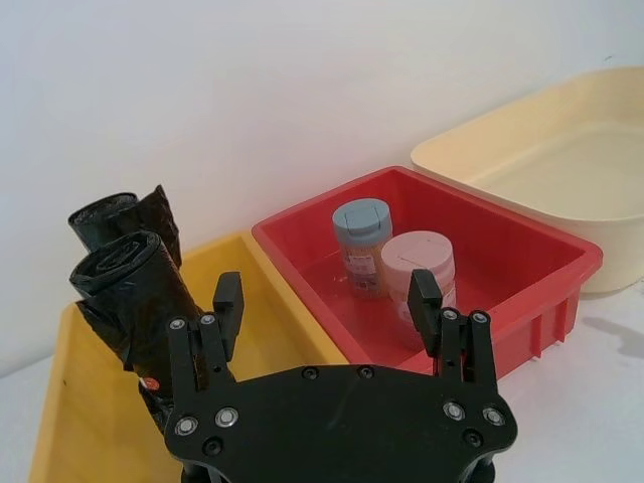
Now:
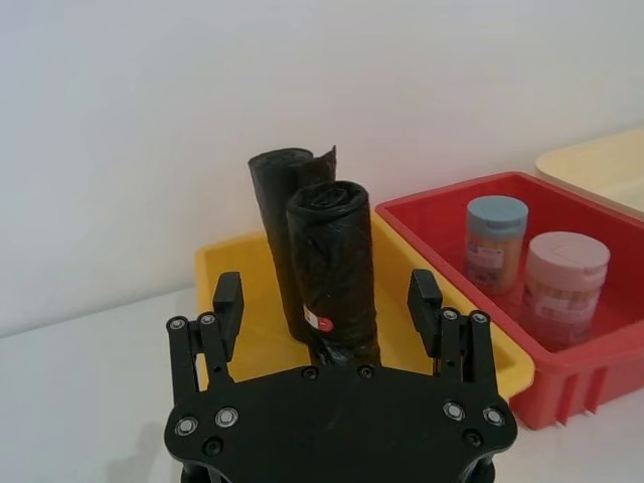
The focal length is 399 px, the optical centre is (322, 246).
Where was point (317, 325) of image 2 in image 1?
[146, 385]
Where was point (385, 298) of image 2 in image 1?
[273, 321]
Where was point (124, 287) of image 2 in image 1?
[8, 355]
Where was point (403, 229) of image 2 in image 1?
[272, 251]
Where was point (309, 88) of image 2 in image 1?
[162, 117]
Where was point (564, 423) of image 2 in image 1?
hidden
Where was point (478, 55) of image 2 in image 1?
[337, 56]
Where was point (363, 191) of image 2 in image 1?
[152, 242]
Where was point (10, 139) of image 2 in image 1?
out of view
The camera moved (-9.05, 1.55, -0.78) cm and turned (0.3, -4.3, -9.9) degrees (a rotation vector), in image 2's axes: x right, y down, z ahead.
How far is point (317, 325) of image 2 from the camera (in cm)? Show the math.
Same point in image 1: (146, 385)
Lens distortion: small
Corrected for the turn = (146, 385) rotated by (-0.3, 4.3, 9.9) degrees = (160, 354)
Shift in x = 160 − 317 = -157 px
Pixels from centre = 160 − 322 = -162 px
Depth = (focal length × move right − pixels from centre × move ahead) ÷ shift = (399 × (-9.05) − (-162) × (-0.78)) ÷ (-157) = (-3610.95 − 126.36) ÷ (-157) = -3737.31 ÷ (-157) = 23.8 cm
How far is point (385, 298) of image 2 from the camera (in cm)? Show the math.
Same point in image 1: (273, 321)
Lens distortion: small
Corrected for the turn = (273, 321) rotated by (-0.3, 4.3, 9.9) degrees = (291, 316)
Shift in x = 291 − 385 = -94 px
Pixels from centre = 291 − 322 = -31 px
Depth = (focal length × move right − pixels from centre × move ahead) ÷ shift = (399 × (-9.05) − (-31) × (-0.78)) ÷ (-94) = (-3610.95 − 24.18) ÷ (-94) = -3635.13 ÷ (-94) = 38.7 cm
